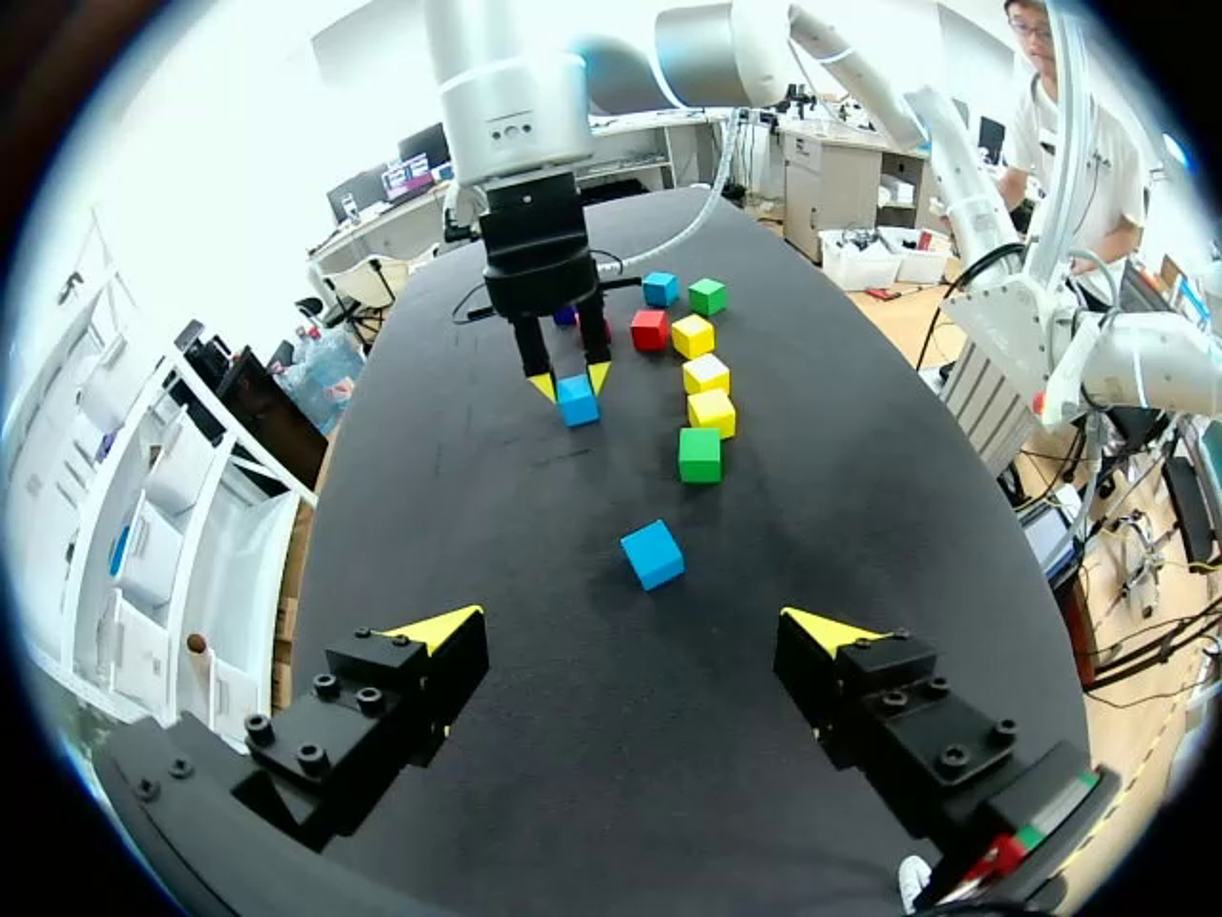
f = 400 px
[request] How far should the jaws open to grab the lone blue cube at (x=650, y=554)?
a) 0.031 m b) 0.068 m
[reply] a
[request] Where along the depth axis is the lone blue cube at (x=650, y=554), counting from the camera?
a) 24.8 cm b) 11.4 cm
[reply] a
